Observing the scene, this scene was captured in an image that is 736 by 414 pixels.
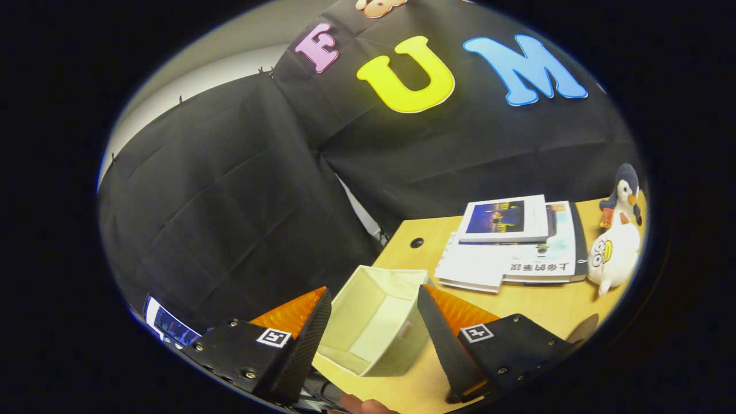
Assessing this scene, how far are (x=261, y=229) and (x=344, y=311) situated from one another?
61.0 centimetres

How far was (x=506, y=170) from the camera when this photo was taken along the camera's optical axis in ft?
1.65

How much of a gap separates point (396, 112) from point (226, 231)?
90.1 cm

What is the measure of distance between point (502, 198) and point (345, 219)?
0.81m

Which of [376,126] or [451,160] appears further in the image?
[376,126]

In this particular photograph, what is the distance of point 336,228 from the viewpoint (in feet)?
3.35

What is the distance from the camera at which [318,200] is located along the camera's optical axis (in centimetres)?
96.4

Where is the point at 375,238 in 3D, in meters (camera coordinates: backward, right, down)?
(-1.188, 0.008, 0.173)

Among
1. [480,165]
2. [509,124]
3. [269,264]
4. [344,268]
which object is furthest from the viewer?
[344,268]

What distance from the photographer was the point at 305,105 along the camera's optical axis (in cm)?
80.9

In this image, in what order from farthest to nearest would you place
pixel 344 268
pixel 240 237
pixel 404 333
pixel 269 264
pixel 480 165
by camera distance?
pixel 344 268, pixel 269 264, pixel 240 237, pixel 480 165, pixel 404 333

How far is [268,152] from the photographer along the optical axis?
31.51 inches

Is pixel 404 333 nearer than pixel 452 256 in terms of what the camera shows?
Yes

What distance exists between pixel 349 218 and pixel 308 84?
0.91 meters

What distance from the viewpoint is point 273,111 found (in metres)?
0.81

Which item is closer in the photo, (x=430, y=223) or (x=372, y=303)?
(x=372, y=303)

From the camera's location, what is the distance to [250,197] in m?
0.74

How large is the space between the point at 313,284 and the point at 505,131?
1126mm

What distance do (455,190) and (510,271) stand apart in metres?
0.45

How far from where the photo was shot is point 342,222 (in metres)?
1.05

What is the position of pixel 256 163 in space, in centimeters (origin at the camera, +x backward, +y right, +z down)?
(-75.9, -57.7, -28.8)

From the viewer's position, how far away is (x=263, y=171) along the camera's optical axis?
2.568 feet

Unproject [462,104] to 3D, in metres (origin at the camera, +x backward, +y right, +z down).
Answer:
(-0.451, 0.277, -0.396)
